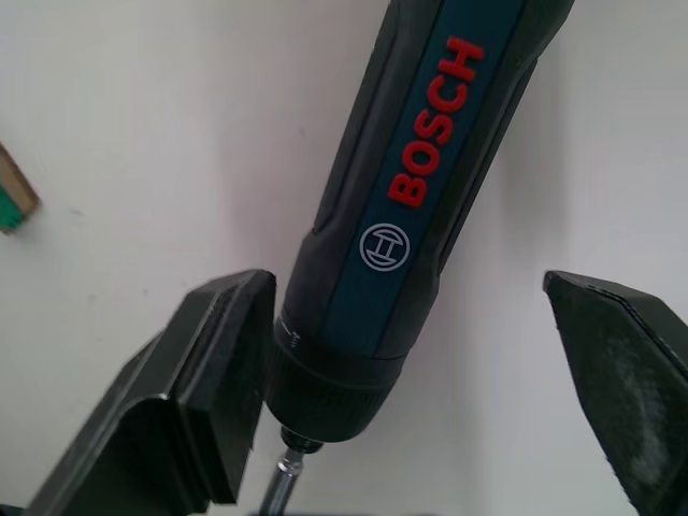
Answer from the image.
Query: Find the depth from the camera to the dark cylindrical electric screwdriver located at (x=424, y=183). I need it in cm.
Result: I'd estimate 9.4 cm.
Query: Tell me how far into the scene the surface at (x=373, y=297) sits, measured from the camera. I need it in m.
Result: The depth is 0.100 m.
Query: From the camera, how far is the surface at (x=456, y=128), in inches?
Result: 3.6 in, roughly.
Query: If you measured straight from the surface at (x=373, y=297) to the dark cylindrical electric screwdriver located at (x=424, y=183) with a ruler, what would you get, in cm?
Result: 2.8 cm
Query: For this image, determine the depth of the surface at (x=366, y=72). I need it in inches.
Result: Estimated at 3.5 in.
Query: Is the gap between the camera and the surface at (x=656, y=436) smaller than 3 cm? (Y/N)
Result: N.
